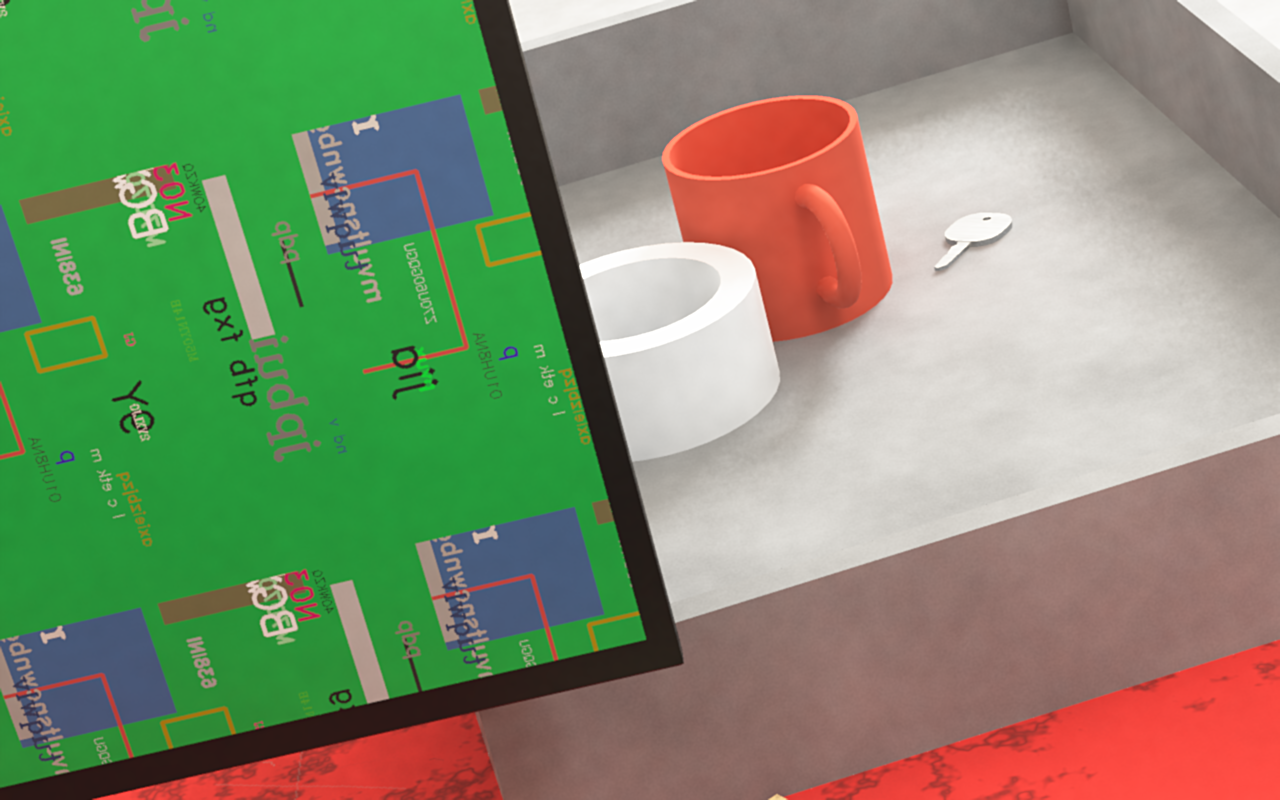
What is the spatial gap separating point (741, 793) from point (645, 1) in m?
3.484

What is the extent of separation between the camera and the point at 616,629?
981mm

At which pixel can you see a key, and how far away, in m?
(973, 234), 1.455 m

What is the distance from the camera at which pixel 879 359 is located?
137.2 centimetres

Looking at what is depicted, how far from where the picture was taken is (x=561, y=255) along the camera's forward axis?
3.051 feet

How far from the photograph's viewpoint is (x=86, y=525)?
95.9cm

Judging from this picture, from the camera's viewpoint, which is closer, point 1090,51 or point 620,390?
point 620,390

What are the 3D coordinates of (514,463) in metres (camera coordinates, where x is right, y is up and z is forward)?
(-0.036, -0.018, 0.956)

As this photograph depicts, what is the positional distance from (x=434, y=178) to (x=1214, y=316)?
1.663 ft

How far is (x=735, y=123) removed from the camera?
1452 millimetres

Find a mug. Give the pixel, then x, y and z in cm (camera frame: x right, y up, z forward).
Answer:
[787, 209], at (6.1, 7.9, 138.4)

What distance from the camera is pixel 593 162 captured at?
162.9 centimetres

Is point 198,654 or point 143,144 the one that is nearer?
point 143,144

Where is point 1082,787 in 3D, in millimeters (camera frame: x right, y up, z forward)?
(142, -124, 1063)

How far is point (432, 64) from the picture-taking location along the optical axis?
0.904 meters

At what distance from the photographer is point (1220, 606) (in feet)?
3.624

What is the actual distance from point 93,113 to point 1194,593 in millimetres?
411

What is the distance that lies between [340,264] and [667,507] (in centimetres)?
39.0

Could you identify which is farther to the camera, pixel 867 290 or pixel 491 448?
pixel 867 290
